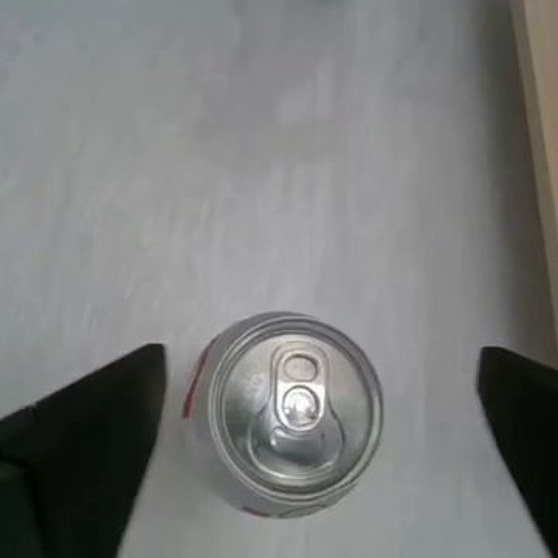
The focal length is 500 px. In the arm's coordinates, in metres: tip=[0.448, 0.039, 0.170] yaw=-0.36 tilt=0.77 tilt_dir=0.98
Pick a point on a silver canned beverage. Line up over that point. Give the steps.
Silver canned beverage: at (289, 406)
Where the gripper would land: (284, 397)
Offset right in the picture ≈ 0.001 m
Offset up in the picture ≈ -0.003 m
Picture right, in the arm's axes = (cos(yaw), sin(yaw)) = (cos(-0.36), sin(-0.36)) = (0.936, -0.352)
Picture up, in the arm's axes = (-sin(yaw), cos(yaw)) = (0.352, 0.936)
Move = offset right × picture right + offset up × picture up = 0.001 × (0.936, -0.352) + (-0.003) × (0.352, 0.936) = (0.000, -0.003) m
Goal = tip + move = (0.448, 0.039) + (0.000, -0.003) = (0.448, 0.036) m
Length of the move = √(0.000² + (-0.003)²) = 0.003 m
Already lined up (within 0.02 m)? 0.003 < 0.02, so yes
